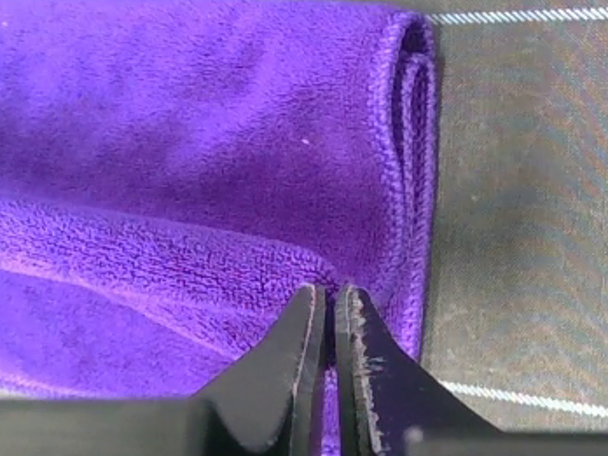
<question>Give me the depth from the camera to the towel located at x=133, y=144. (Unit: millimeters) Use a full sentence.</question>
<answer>The camera is separated from the towel located at x=133, y=144 by 229 mm.</answer>
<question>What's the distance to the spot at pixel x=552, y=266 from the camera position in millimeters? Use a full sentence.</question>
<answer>From the lens, the spot at pixel x=552, y=266 is about 188 mm away.</answer>
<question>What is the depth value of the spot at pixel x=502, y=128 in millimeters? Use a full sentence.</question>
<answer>The spot at pixel x=502, y=128 appears at a camera distance of 190 mm.</answer>
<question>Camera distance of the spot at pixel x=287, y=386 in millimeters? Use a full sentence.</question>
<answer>The spot at pixel x=287, y=386 sits 91 mm from the camera.</answer>
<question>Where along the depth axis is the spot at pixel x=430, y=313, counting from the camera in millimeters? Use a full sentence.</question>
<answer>The camera sees the spot at pixel x=430, y=313 at a depth of 206 mm.</answer>
